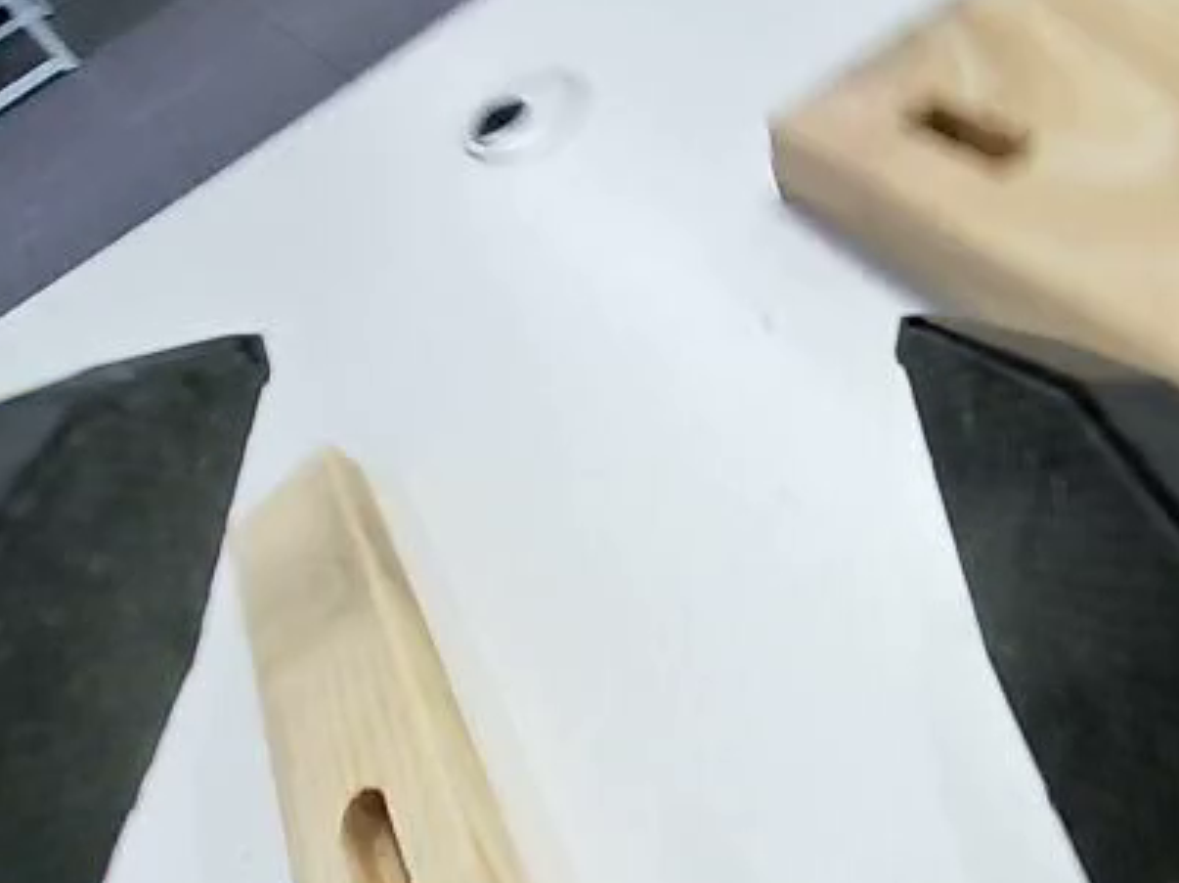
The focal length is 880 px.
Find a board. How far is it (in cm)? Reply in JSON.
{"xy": [406, 869], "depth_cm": 17.0}
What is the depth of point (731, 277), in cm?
27.4
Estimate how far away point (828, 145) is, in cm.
25.8
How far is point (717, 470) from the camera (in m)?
0.227
